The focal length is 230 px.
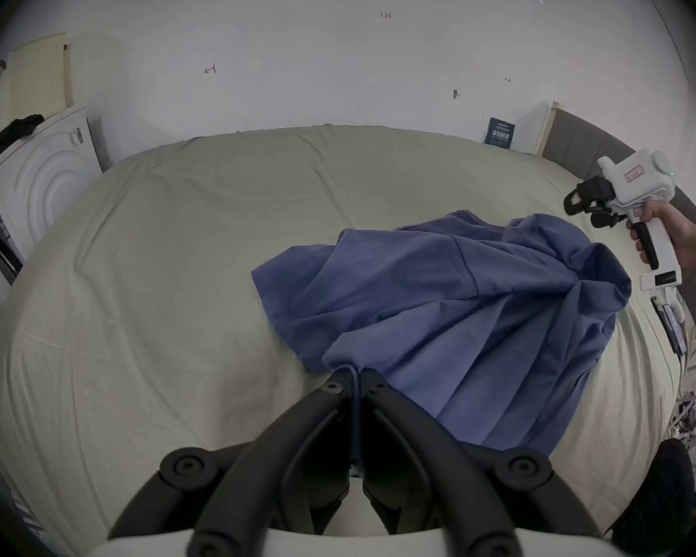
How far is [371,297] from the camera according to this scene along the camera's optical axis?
7.28 inches

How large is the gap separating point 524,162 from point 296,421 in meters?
1.045

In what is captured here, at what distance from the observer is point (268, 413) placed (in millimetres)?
145

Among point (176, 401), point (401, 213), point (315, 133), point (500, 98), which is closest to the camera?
point (176, 401)

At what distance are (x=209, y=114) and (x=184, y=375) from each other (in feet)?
3.229

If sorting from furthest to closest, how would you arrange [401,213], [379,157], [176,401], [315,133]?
[315,133] > [379,157] > [401,213] > [176,401]

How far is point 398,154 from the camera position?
0.509m

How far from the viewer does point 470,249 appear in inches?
7.73

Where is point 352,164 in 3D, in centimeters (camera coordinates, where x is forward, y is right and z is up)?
(43.7, 0.8, 22.9)

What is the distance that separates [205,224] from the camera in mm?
282

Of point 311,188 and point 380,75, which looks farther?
point 380,75

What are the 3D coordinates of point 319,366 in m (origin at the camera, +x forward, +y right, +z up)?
(0.169, -0.022, -0.066)

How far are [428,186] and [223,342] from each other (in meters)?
0.396

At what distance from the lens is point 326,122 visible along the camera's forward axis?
0.785 m

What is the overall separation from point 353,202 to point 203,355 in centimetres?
27.4

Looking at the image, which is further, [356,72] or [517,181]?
[356,72]

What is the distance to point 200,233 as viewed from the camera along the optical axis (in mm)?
269

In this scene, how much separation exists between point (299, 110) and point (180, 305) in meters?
0.861

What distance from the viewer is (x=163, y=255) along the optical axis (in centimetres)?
23.9

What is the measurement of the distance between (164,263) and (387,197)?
32.8 centimetres

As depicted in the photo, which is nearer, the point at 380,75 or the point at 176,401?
the point at 176,401

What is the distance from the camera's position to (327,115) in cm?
76.7

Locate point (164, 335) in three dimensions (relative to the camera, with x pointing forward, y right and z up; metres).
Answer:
(0.173, -0.173, -0.055)
